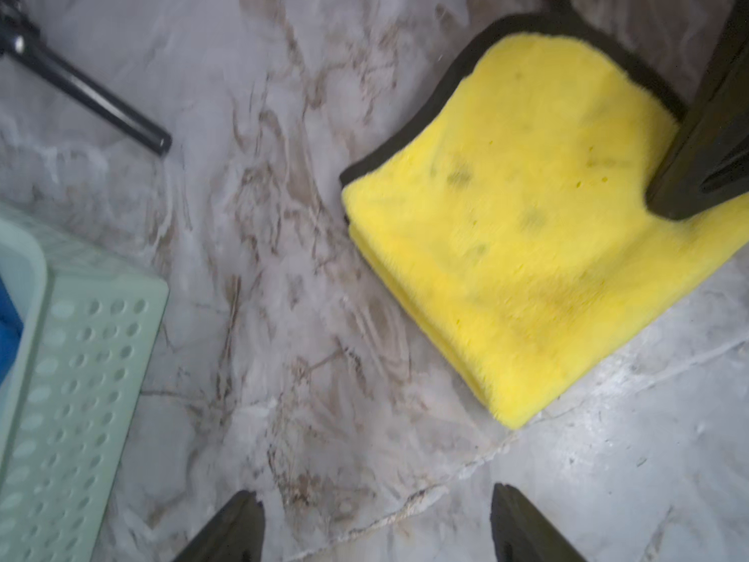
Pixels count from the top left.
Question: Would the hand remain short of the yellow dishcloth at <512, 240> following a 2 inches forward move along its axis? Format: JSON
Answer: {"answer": true}

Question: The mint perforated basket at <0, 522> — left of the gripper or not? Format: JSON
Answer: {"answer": true}

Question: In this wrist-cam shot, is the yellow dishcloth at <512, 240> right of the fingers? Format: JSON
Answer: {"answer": true}

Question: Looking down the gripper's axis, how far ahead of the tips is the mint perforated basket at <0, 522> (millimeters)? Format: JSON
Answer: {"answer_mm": 45}

